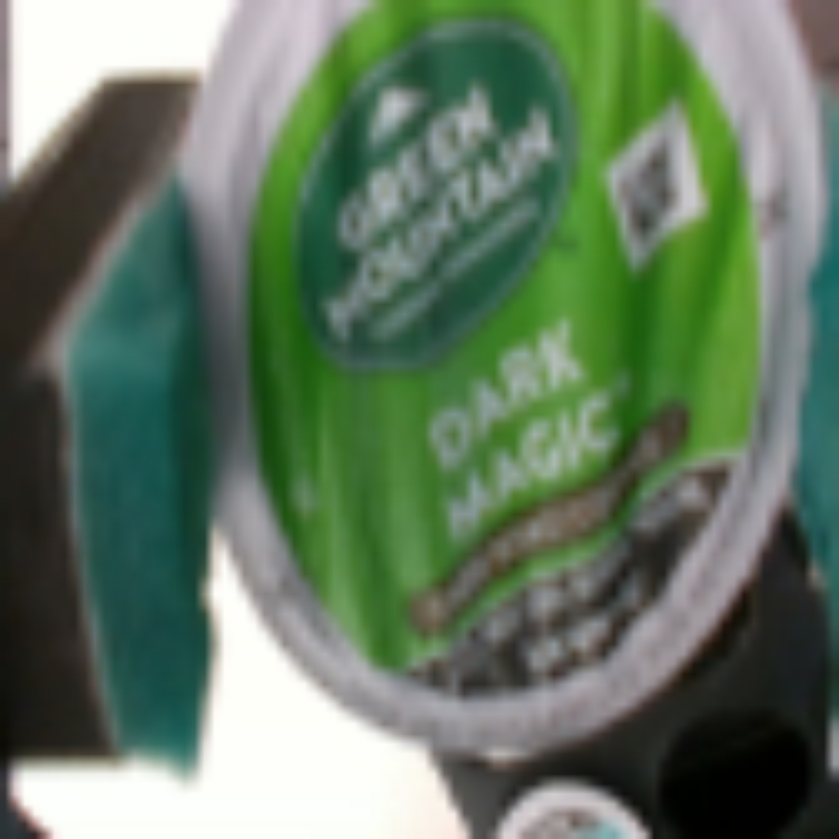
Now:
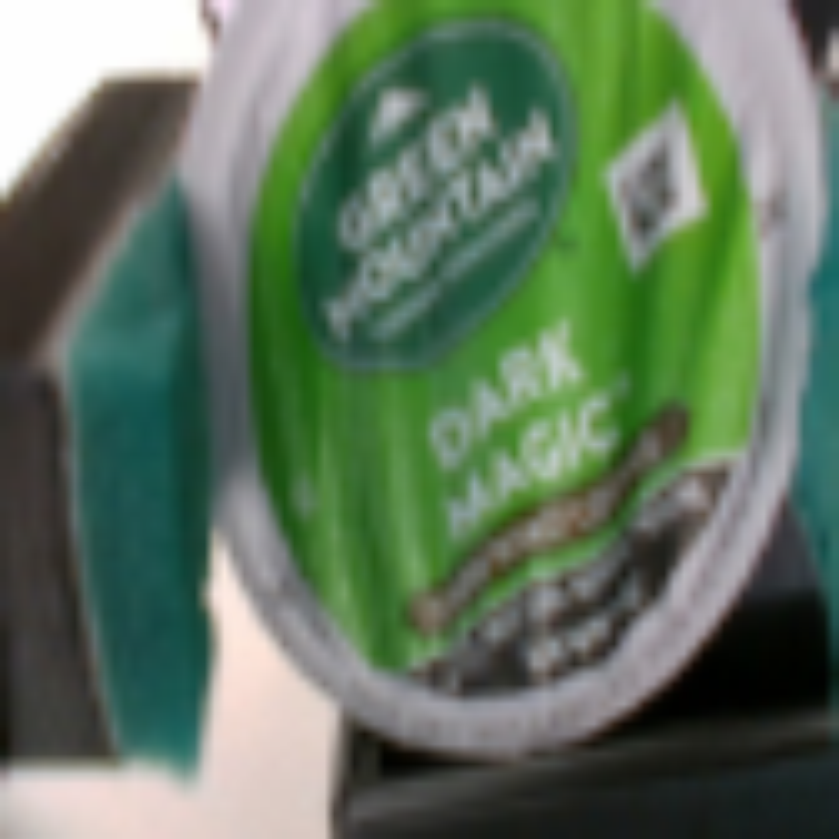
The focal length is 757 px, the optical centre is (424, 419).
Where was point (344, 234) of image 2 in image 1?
moved
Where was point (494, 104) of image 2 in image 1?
moved
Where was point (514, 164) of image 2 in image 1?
moved
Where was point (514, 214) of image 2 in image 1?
moved
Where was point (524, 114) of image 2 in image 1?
moved
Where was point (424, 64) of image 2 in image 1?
moved
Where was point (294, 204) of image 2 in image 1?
moved
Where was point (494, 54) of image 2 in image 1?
moved
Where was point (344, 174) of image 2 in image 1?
moved
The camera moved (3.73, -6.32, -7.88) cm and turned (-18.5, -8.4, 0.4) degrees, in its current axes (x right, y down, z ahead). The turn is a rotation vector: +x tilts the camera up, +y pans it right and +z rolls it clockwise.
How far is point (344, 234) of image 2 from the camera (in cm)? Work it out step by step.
Same point in image 1: it moved, so can't triangulate
Depth: about 8.5 cm
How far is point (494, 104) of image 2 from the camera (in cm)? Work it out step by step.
Same point in image 1: it moved, so can't triangulate
Depth: about 7.8 cm
